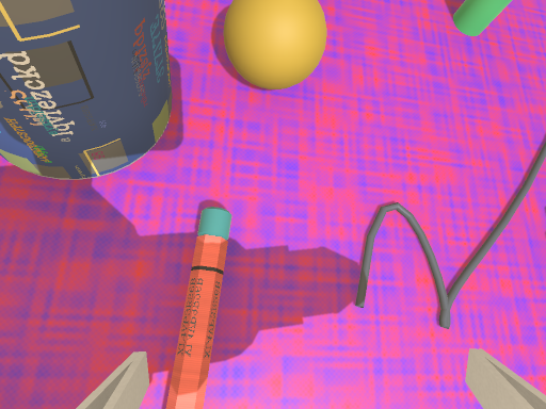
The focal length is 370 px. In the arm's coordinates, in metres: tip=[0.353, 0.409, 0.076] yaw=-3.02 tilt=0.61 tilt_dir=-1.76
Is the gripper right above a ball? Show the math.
Ball: pixel (275, 41)
Where the gripper would land if lowered vertically: (275, 357)
Error right in the picture ≈ -0.006 m
Error up in the picture ≈ 0.102 m
Picture right, in the arm's axes = (cos(yaw), sin(yaw)) = (cos(-3.02), sin(-3.02)) = (-0.993, -0.121)
Picture up, in the arm's axes = (-sin(yaw), cos(yaw)) = (0.121, -0.993)
Move = error right * picture right + error up * picture up = -0.006 * (-0.993, -0.121) + 0.102 * (0.121, -0.993) = (0.018, -0.101) m
Goal = tip + move = (0.353, 0.409) + (0.018, -0.101) = (0.371, 0.308) m
Length of the move = sqrt(0.018^2 + (-0.101)^2) = 0.103 m
Lined up (within 0.02 m)? 0.103 >= 0.02, so no
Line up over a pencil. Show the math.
Pencil: pixel (199, 311)
Where the gripper would land if lowered vertically: (275, 357)
Error right in the picture ≈ -0.025 m
Error up in the picture ≈ 0.015 m
Picture right, in the arm's axes = (cos(yaw), sin(yaw)) = (cos(-3.02), sin(-3.02)) = (-0.993, -0.121)
Picture up, in the arm's axes = (-sin(yaw), cos(yaw)) = (0.121, -0.993)
Move = error right * picture right + error up * picture up = -0.025 * (-0.993, -0.121) + 0.015 * (0.121, -0.993) = (0.027, -0.012) m
Goal = tip + move = (0.353, 0.409) + (0.027, -0.012) = (0.380, 0.397) m
Length of the move = sqrt(0.027^2 + (-0.012)^2) = 0.030 m
Lined up before the move (within 0.02 m)? 0.030 >= 0.02, so no
